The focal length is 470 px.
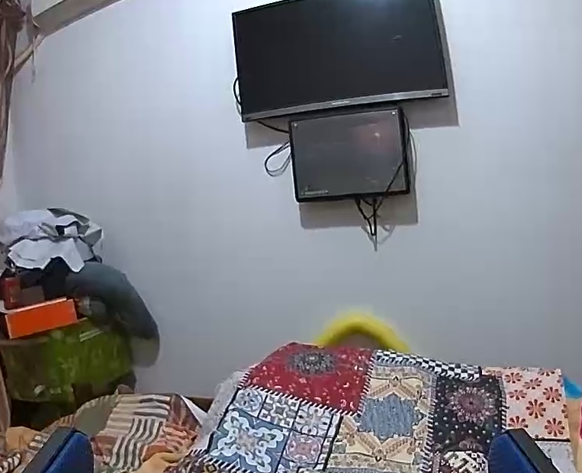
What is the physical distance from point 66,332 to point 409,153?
138.2cm

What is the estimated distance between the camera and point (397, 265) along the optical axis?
62.66 inches

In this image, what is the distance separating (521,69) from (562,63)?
0.507 ft

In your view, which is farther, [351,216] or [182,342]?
[182,342]

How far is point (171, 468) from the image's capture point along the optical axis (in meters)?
0.78

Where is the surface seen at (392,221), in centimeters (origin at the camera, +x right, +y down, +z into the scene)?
(34.3, -5.4, 158.1)

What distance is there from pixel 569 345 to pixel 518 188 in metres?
0.58

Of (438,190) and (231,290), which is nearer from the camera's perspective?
(438,190)

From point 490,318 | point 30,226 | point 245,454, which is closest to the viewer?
point 245,454

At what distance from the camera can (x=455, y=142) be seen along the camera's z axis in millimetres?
1484

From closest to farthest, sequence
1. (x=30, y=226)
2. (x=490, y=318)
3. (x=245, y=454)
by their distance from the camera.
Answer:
1. (x=245, y=454)
2. (x=490, y=318)
3. (x=30, y=226)

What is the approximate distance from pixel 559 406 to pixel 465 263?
0.80 metres

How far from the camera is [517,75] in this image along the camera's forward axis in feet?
4.56

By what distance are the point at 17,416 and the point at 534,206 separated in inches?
85.74

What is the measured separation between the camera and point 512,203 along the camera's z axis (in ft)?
4.73

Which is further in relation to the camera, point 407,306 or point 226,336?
point 226,336

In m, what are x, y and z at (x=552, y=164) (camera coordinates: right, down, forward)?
(0.860, -0.264, 1.382)

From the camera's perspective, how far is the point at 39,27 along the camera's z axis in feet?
6.55

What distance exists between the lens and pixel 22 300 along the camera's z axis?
1.58 meters

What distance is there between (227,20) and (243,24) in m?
0.14

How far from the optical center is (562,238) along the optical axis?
1393 mm

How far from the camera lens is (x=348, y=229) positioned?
1634 millimetres

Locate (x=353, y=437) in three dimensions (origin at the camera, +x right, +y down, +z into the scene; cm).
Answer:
(11.3, 35.4, 77.8)
